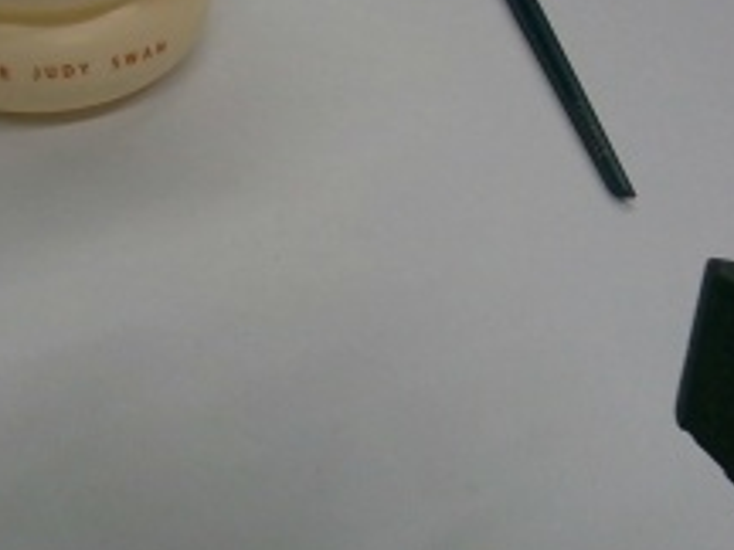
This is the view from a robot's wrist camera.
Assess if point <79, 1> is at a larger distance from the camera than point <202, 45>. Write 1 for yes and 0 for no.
0
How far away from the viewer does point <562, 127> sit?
~24.0cm.
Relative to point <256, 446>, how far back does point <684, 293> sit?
~5.6cm.
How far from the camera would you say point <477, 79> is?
~24.6cm.
